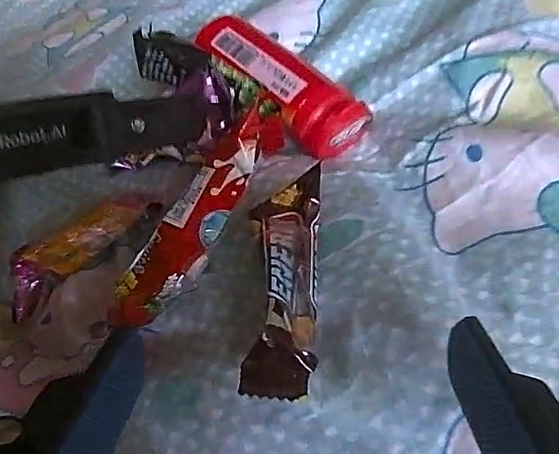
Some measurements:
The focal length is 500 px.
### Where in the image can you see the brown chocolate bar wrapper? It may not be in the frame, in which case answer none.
290,294

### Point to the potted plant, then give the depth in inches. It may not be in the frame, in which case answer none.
none

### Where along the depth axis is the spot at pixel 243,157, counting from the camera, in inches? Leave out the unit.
7.3

